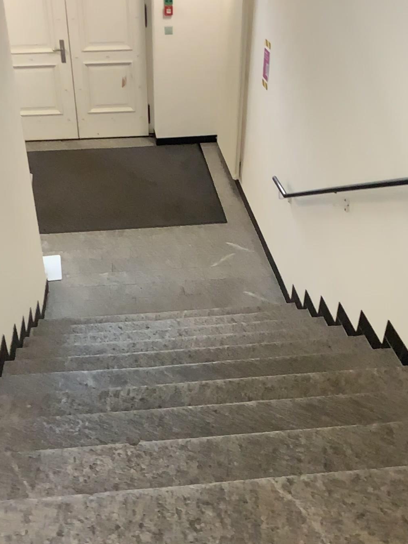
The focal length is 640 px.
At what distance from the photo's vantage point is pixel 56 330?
165 inches

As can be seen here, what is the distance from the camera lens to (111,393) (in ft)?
8.82

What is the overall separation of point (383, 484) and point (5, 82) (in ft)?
9.97

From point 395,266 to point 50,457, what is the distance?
186cm

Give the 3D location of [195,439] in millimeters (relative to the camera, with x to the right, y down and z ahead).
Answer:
(-27, 559, 2125)

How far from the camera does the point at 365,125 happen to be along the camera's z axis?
336 centimetres

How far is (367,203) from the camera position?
3403 millimetres

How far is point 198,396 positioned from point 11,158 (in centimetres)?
197

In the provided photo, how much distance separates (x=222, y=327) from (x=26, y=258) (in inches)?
51.6

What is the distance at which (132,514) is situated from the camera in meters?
1.61

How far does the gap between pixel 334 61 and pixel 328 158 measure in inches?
21.5

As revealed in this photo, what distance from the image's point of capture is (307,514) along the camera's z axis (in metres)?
1.62

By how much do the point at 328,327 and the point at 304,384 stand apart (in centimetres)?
137

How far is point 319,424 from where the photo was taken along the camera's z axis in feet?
7.25

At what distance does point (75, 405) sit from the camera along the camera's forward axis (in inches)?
99.1

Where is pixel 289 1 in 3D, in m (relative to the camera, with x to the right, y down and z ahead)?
(0.60, -1.92, 4.64)

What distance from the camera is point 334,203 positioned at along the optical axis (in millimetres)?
3848

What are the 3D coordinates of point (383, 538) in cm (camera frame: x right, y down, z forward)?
(44, 65, 156)
